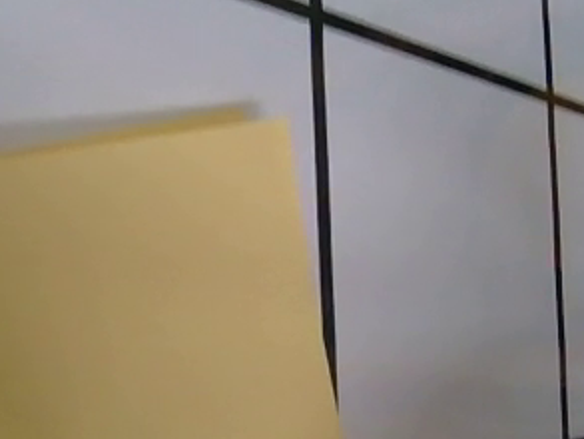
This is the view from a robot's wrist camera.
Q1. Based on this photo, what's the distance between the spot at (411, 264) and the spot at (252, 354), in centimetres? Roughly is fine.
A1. 5cm.

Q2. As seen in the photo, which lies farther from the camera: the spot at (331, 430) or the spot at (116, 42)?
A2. The spot at (331, 430).

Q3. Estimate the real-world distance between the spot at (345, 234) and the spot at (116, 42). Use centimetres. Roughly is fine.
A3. 6cm.

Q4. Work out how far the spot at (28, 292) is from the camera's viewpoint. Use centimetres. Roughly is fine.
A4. 11cm.

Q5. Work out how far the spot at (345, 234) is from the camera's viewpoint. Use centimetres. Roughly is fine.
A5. 17cm.

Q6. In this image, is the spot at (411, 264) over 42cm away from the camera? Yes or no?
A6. No.

